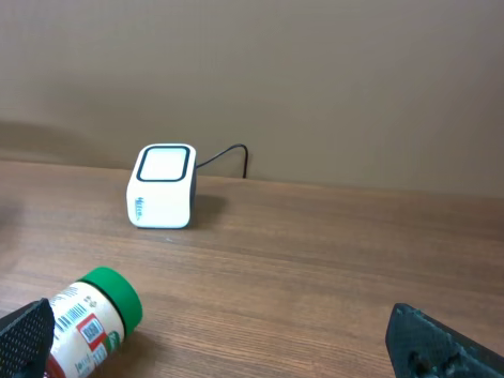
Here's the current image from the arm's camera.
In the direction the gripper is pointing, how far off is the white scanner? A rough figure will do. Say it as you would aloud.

Thirty-six centimetres.

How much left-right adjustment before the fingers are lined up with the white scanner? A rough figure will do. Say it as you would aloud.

Left eight centimetres.

